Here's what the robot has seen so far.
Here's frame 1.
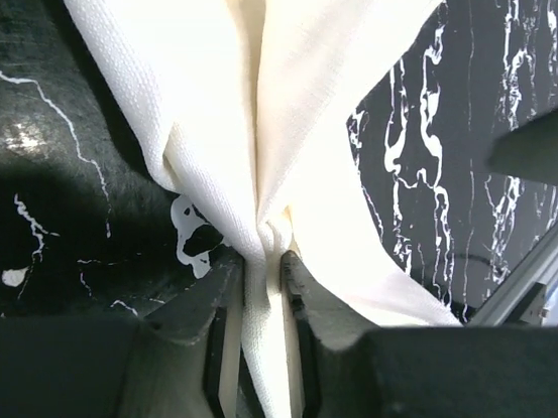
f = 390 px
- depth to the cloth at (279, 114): 127 millimeters
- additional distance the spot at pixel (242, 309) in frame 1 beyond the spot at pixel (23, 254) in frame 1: 29 millimeters
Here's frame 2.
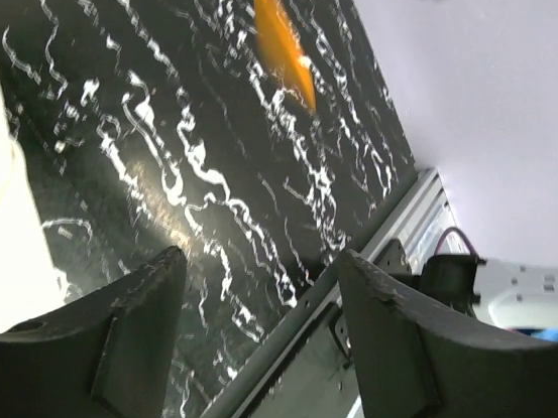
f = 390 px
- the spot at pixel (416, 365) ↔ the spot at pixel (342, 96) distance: 520 millimeters
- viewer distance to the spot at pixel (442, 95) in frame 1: 250 millimeters
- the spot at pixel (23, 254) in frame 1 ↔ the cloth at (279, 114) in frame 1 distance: 87 millimeters
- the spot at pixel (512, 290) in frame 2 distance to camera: 403 millimeters
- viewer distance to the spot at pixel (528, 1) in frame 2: 532 millimeters
